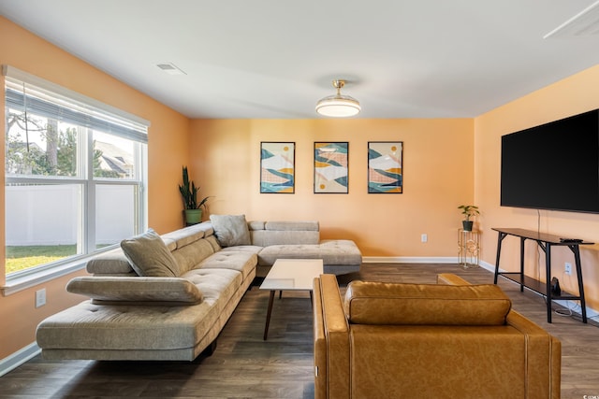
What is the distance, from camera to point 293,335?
2.38 m

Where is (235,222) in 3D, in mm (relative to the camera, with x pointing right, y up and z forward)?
(-925, -338, 4086)

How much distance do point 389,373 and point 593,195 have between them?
2613mm

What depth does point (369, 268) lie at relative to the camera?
4.39 meters

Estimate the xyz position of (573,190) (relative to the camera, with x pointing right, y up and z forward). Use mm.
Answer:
(2518, 86, 2605)

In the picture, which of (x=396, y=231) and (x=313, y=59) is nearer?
(x=313, y=59)

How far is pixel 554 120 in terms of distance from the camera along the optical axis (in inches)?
121

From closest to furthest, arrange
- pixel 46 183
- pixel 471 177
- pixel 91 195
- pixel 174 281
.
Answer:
1. pixel 174 281
2. pixel 46 183
3. pixel 91 195
4. pixel 471 177

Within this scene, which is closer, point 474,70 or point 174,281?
point 174,281

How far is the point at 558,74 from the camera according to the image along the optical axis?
112 inches

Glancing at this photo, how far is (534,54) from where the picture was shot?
2.44 metres

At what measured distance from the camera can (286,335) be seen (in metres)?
2.37

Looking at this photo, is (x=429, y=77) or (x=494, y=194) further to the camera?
(x=494, y=194)

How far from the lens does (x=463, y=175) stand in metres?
4.67

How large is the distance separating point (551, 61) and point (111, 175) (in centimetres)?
448

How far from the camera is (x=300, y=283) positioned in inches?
96.3

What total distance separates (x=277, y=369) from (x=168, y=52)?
268 centimetres

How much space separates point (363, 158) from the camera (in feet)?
15.4

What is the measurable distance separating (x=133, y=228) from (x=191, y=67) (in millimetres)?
2078

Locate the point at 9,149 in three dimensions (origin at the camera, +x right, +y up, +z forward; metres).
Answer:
(-2.06, 0.36, 2.02)

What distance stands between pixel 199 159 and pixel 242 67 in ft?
8.10

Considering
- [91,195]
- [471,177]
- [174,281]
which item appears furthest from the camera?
[471,177]

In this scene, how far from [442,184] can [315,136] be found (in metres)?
2.24
